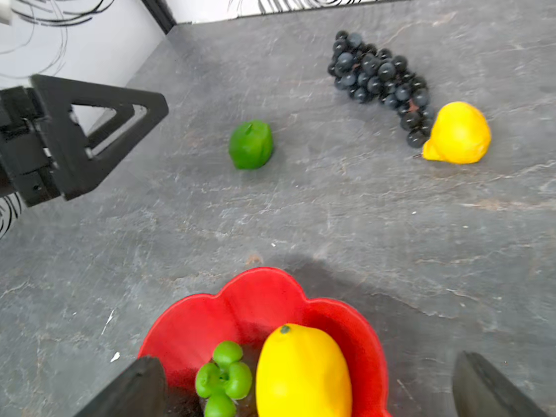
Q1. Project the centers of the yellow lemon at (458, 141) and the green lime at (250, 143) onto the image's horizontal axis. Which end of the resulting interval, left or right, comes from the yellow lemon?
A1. right

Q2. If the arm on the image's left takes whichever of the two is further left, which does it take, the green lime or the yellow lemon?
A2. the green lime

